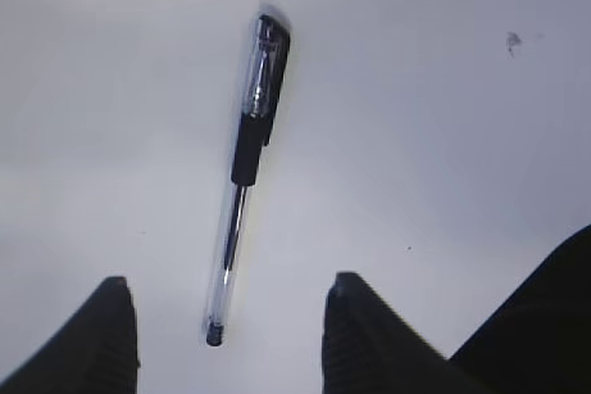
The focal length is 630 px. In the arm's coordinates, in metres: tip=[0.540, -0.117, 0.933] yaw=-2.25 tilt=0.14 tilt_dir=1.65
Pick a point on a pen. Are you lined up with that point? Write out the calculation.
Pen: at (272, 40)
Spot straight below the gripper: (254, 52)
Offset right in the picture ≈ 0.008 m
Offset up in the picture ≈ 0.005 m
Picture right, in the arm's axes = (cos(yaw), sin(yaw)) = (cos(-2.25), sin(-2.25)) = (-0.628, -0.778)
Picture up, in the arm's axes = (-sin(yaw), cos(yaw)) = (0.778, -0.628)
Move = offset right × picture right + offset up × picture up = 0.008 × (-0.628, -0.778) + 0.005 × (0.778, -0.628) = (-0.001, -0.009) m
Target = tip + move = (0.540, -0.117) + (-0.001, -0.009) = (0.539, -0.126) m
Distance to move = √((-0.001)² + (-0.009)²) = 0.009 m
Lined up (within 0.02 m)? 0.009 < 0.02, so yes
